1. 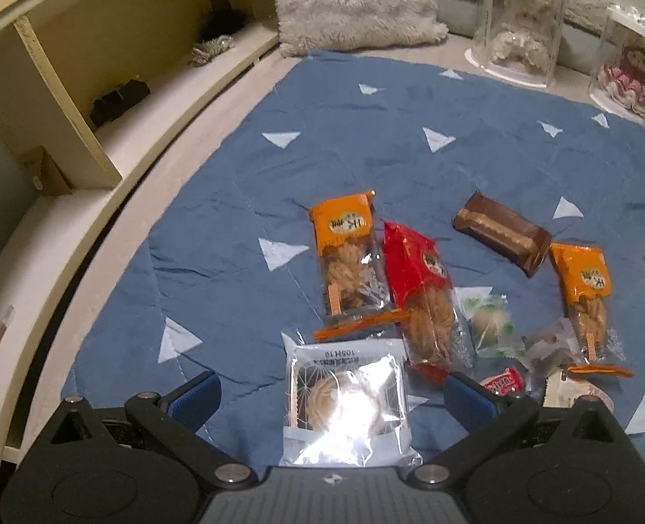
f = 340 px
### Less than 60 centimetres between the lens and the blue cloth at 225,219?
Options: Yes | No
Yes

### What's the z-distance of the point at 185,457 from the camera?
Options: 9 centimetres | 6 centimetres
6 centimetres

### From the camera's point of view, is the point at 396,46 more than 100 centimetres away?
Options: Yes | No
No

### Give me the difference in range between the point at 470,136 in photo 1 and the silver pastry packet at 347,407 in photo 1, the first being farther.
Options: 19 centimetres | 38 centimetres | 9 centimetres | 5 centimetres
19 centimetres

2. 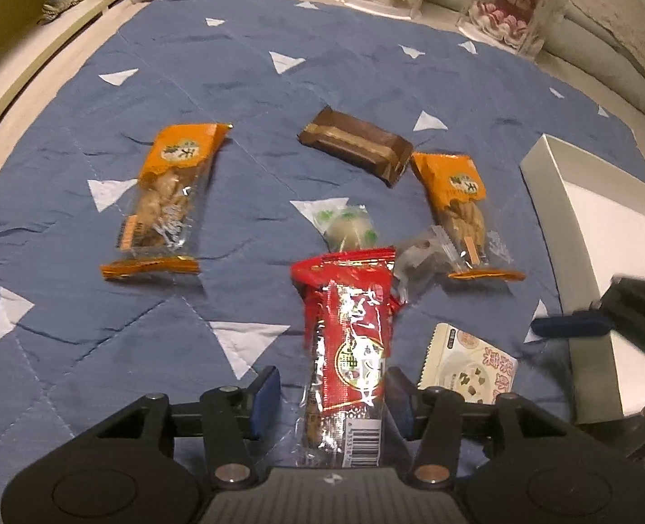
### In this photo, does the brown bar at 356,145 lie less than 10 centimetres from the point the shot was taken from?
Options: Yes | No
No

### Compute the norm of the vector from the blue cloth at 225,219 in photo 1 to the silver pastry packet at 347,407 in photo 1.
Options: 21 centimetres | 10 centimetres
21 centimetres

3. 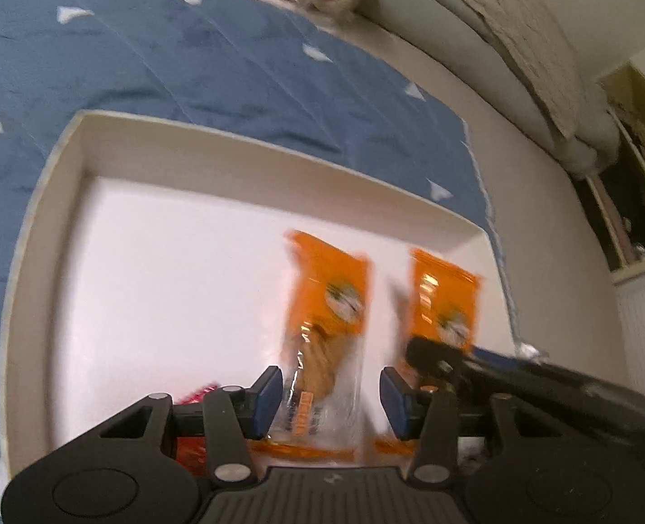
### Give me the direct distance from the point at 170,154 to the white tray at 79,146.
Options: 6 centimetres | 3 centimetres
6 centimetres

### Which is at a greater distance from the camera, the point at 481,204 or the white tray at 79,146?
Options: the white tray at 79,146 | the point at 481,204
the point at 481,204

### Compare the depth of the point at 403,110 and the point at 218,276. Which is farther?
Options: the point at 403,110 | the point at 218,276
the point at 403,110

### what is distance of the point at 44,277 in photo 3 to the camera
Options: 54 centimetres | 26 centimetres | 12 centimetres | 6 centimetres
12 centimetres

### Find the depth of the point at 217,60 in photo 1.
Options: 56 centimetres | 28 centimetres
56 centimetres

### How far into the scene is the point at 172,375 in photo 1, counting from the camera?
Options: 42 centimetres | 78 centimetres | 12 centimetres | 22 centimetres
22 centimetres

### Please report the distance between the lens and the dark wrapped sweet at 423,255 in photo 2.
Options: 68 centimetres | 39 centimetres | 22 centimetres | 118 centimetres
22 centimetres

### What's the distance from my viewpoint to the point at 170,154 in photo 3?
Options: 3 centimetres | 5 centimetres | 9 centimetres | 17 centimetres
17 centimetres

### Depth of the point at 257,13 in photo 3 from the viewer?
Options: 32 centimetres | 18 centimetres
32 centimetres

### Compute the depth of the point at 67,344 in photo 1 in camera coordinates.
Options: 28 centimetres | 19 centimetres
28 centimetres

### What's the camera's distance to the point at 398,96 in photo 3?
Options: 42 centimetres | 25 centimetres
42 centimetres

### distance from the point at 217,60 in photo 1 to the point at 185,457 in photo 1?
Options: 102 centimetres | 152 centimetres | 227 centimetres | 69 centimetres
69 centimetres

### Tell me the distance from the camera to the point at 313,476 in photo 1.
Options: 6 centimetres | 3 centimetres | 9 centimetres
6 centimetres

